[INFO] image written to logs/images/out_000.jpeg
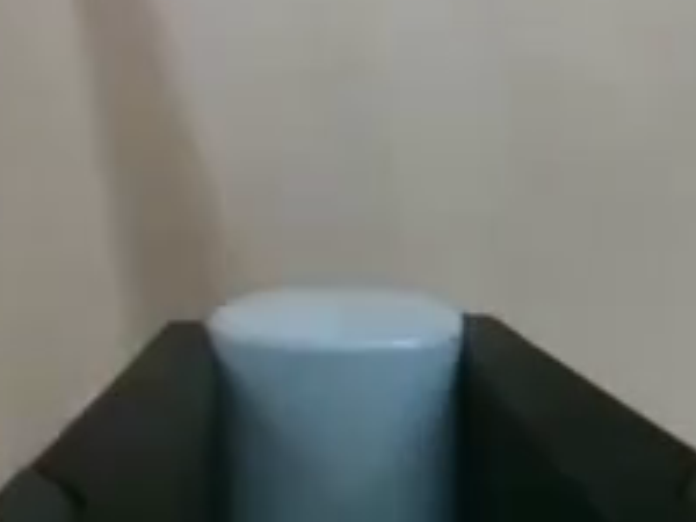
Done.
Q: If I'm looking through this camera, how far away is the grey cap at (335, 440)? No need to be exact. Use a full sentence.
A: From the viewpoint of this photo, the grey cap at (335, 440) is 93 mm away.
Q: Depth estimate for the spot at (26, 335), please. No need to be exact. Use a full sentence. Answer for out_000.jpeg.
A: From the lens, the spot at (26, 335) is about 142 mm away.
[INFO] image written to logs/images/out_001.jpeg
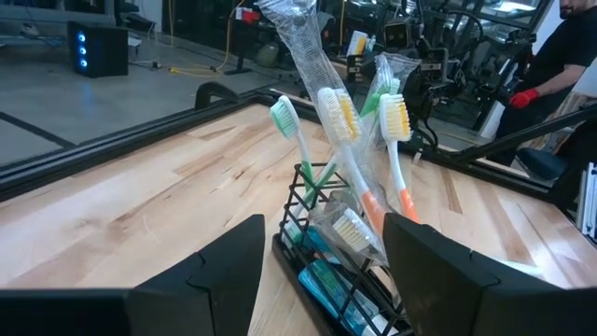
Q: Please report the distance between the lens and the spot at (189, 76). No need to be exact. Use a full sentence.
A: The estimated depth of the spot at (189, 76) from the camera is 3838 mm.
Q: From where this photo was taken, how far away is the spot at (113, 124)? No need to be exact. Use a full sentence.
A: The distance from the camera to the spot at (113, 124) comes out to 2308 mm.
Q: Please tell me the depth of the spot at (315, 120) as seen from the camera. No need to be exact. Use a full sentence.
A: The range from the camera to the spot at (315, 120) is 752 mm.
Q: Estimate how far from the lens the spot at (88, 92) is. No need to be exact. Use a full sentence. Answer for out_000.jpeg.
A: Seen from the camera, the spot at (88, 92) lies at a depth of 147 mm.
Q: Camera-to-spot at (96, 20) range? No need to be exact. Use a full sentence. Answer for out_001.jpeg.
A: The spot at (96, 20) appears at a camera distance of 3047 mm.
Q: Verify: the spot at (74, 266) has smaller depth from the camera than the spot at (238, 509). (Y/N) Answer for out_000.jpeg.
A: N
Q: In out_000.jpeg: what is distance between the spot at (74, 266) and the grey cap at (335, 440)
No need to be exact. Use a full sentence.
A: The spot at (74, 266) and the grey cap at (335, 440) are 63 mm apart.
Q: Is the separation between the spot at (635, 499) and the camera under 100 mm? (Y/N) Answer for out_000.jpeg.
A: Y
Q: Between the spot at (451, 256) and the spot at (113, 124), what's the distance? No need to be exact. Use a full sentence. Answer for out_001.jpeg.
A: The spot at (451, 256) and the spot at (113, 124) sit about 2706 mm from each other.
